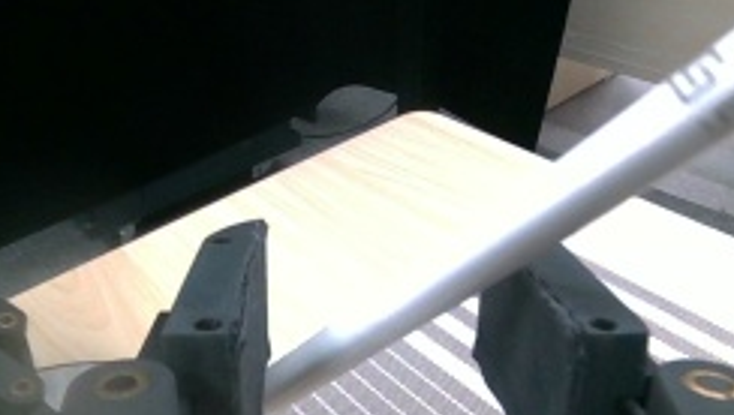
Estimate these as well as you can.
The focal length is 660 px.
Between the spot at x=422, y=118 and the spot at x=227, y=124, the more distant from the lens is the spot at x=227, y=124.
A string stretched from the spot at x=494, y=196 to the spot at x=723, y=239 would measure 15.0 cm.
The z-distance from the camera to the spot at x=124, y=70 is 133.3 cm.
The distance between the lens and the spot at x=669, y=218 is 46.6 cm.
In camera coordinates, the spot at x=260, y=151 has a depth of 170.8 cm.
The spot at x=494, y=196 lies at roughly 49.3 cm from the camera.
